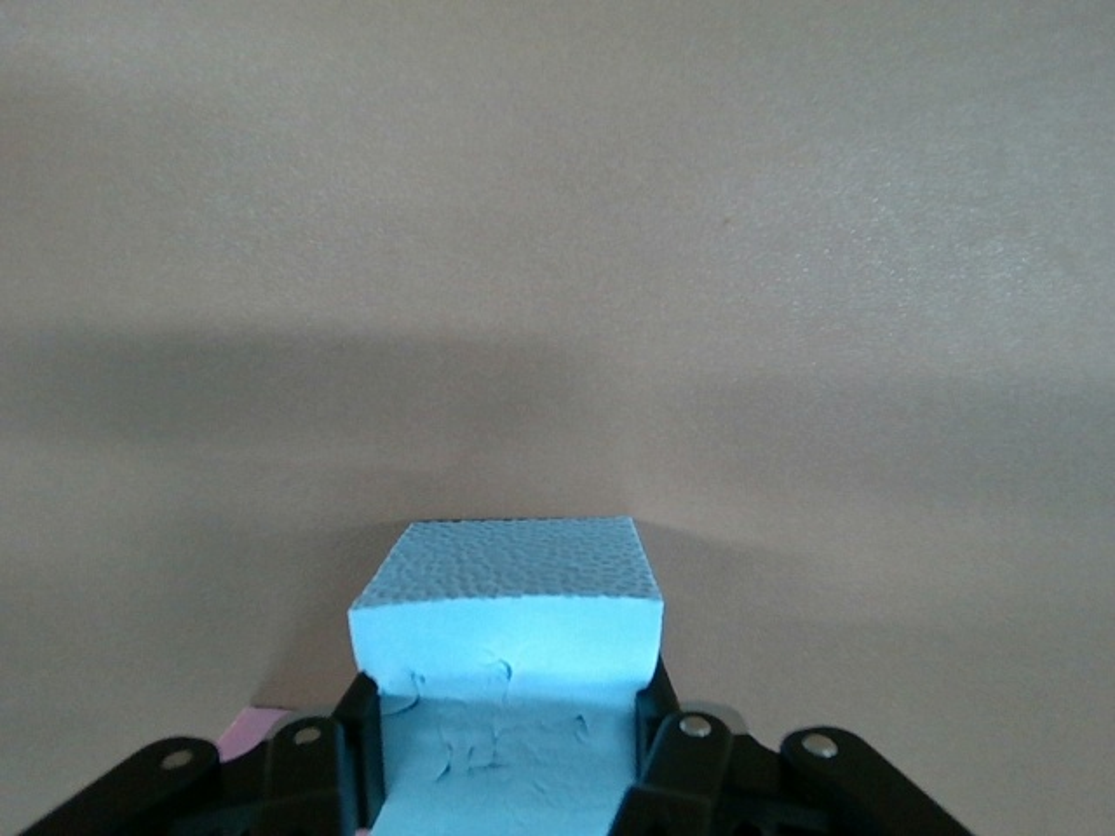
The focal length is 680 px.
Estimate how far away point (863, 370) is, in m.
0.174
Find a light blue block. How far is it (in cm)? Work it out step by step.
Pixel: (509, 634)
Edges: (376, 681), (651, 675)
Span in pixels = sqrt((651 - 376)^2 + (681 - 675)^2) = 275 px
True span: about 5.4 cm
Distance = focal length * true span / span in pixels = 680 * 5.4 / 275 = 13.4 cm
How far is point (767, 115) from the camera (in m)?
0.165
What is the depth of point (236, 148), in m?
0.173
